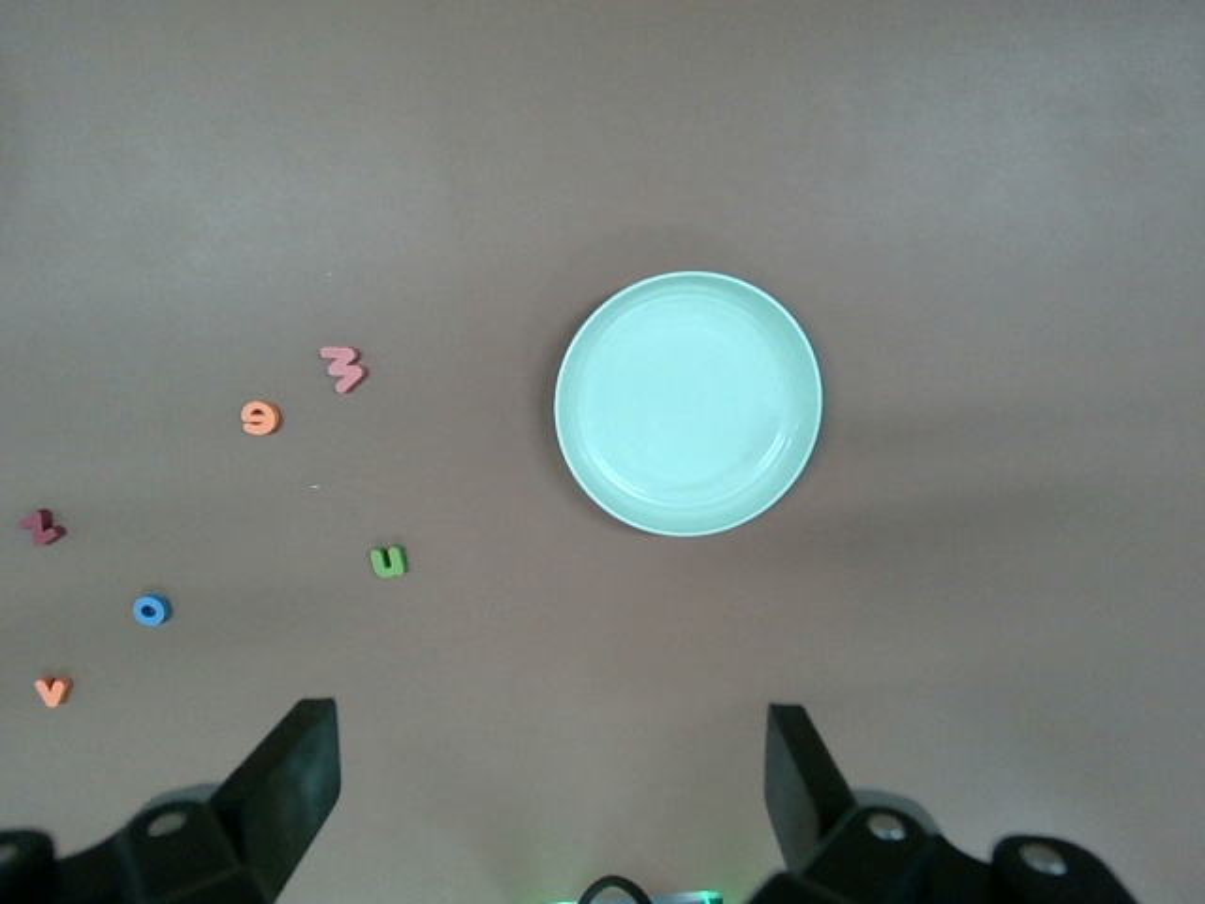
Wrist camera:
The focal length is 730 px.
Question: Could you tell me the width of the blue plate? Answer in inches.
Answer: ~7.8 inches.

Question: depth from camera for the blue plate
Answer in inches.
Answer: ~21.9 inches.

